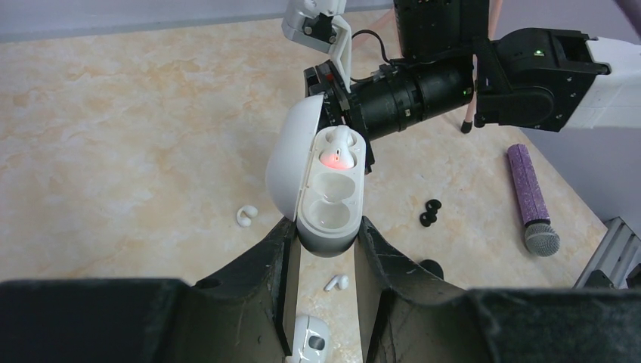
the surface at (329, 133) → the surface at (162, 265) length: 29.2 cm
depth at the surface at (329, 133): 14.0 cm
nearest pick (the surface at (426, 130), the surface at (190, 142)): the surface at (190, 142)
